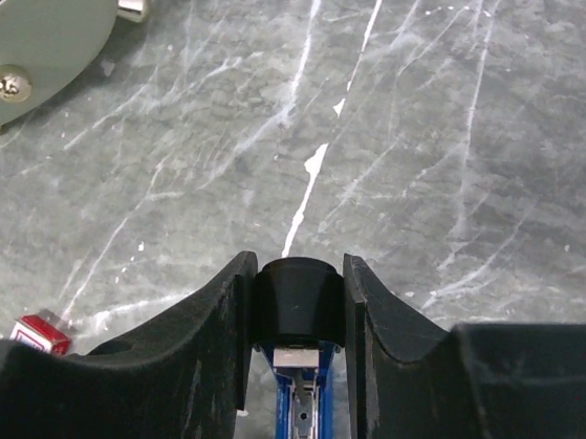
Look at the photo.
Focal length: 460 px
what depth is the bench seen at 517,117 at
9.6 in.
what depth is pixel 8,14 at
10.0 in.
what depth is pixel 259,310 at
5.4 in.
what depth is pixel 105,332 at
13.0 in.
